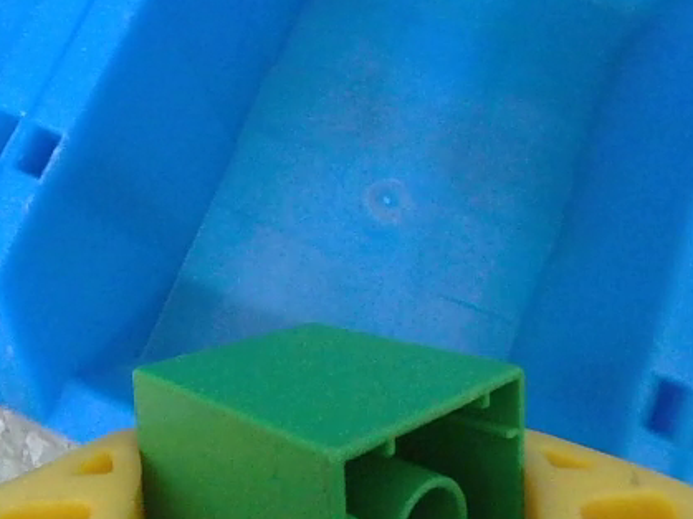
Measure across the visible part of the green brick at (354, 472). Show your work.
Real size ~ 4.8 cm
Opposite edges: (144, 472), (521, 472)
Size in the image = 521 - 144 = 377 px
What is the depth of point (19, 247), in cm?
14.2
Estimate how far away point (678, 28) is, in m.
0.203
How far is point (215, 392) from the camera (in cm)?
7.7
